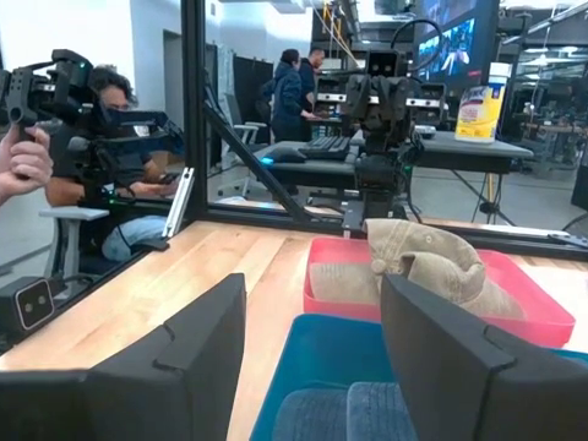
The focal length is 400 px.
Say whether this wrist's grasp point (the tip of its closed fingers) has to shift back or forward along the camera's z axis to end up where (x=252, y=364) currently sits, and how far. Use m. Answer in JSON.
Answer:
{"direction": "forward", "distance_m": 0.291}

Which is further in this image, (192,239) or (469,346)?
(192,239)

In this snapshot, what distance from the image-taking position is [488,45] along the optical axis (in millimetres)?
988

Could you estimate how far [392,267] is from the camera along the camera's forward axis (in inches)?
16.11

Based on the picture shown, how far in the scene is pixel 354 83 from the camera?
55.9 centimetres

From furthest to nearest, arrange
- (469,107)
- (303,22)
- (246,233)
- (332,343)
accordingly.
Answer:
(303,22) > (469,107) > (246,233) > (332,343)

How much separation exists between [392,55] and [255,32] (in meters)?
4.51

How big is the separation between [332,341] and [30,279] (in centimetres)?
33.5

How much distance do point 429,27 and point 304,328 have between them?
1248 mm

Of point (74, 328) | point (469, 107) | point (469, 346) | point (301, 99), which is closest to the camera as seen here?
point (469, 346)

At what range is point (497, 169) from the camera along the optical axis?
1055 millimetres

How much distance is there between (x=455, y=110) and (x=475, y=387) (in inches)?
48.71

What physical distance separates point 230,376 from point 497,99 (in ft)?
4.01

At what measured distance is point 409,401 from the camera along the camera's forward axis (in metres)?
0.09

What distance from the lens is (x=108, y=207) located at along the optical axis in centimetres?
87.4

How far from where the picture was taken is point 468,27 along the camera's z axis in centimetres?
104.6

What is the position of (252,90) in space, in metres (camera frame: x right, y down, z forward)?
(-0.456, -1.433, 4.348)

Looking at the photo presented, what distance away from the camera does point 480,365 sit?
6.4 cm

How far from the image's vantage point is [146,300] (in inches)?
19.76

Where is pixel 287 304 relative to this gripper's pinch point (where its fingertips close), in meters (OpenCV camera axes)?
(-0.016, 0.090, 0.405)

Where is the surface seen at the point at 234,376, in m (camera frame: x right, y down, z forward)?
(-0.013, 0.035, 0.088)

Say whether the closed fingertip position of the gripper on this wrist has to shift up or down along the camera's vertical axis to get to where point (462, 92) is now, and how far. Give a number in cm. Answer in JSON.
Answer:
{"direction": "up", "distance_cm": 37.3}

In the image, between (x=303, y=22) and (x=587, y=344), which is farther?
(x=303, y=22)

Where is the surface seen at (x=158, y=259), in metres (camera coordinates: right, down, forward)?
(-0.217, 0.062, 0.627)

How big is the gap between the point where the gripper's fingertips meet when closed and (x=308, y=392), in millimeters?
238

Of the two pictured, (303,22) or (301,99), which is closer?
(301,99)

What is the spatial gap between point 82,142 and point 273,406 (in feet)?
2.38
